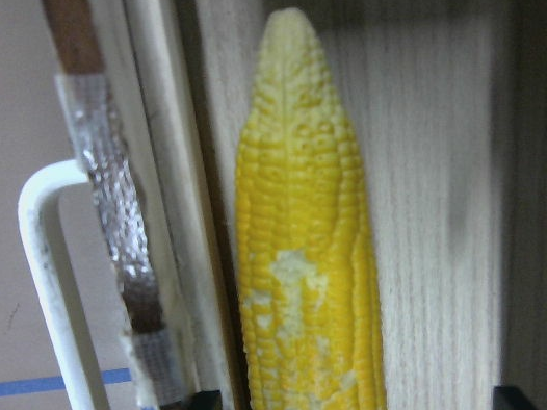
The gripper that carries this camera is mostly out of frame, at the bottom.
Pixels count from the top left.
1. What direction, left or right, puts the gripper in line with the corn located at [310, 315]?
Left
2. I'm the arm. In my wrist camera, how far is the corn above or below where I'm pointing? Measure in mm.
Up 33 mm
